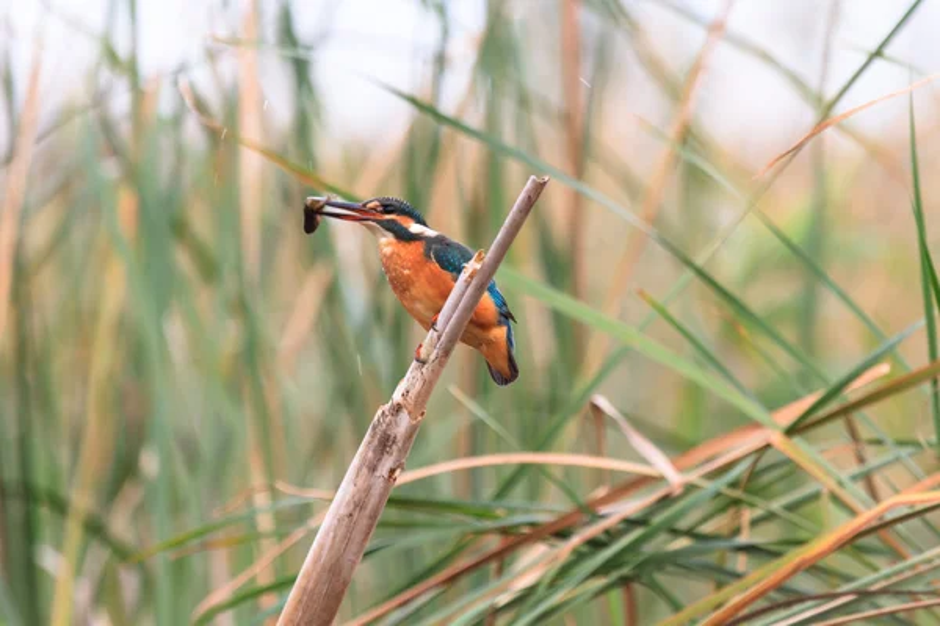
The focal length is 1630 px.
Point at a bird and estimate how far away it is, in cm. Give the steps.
Pixel: (426, 274)
Opposite edges: (309, 197), (517, 366)
Apparent size = √((517 - 309)² + (366 - 197)²) = 268 px
Actual size ≈ 15.0 cm
Depth = focal length × actual size / apparent size = 1630 × 15.0 / 268 = 91.2 cm
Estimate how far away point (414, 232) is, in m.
0.942
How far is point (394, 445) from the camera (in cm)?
90.0
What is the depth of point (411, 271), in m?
0.913
